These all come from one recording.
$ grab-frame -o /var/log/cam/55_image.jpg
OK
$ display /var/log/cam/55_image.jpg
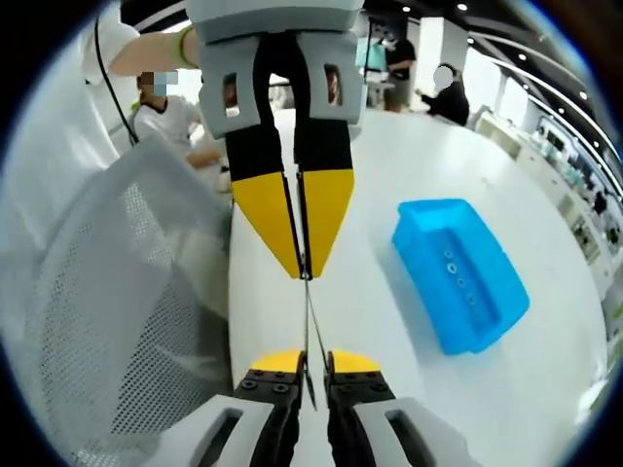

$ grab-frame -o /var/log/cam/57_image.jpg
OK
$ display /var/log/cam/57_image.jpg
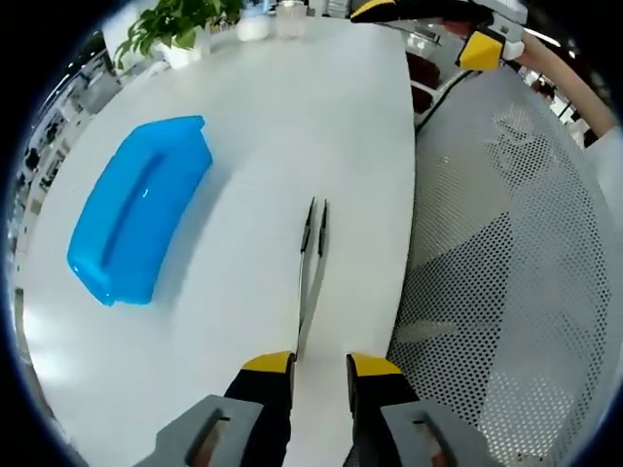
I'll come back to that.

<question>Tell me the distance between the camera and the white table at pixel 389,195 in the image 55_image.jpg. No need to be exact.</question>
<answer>About 30 centimetres</answer>
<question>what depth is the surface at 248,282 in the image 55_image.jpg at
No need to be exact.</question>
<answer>About 21 centimetres</answer>
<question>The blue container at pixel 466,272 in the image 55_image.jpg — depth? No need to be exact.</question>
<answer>About 21 centimetres</answer>
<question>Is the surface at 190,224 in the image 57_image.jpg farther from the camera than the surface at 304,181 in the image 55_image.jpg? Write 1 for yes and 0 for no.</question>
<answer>1</answer>
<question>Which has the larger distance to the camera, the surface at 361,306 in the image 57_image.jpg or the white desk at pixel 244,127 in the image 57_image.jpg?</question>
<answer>The white desk at pixel 244,127 in the image 57_image.jpg</answer>
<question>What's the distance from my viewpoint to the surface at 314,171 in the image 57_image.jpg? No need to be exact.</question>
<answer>About 18 centimetres</answer>
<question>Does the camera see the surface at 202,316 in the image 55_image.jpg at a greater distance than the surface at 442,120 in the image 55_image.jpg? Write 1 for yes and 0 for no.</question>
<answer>0</answer>
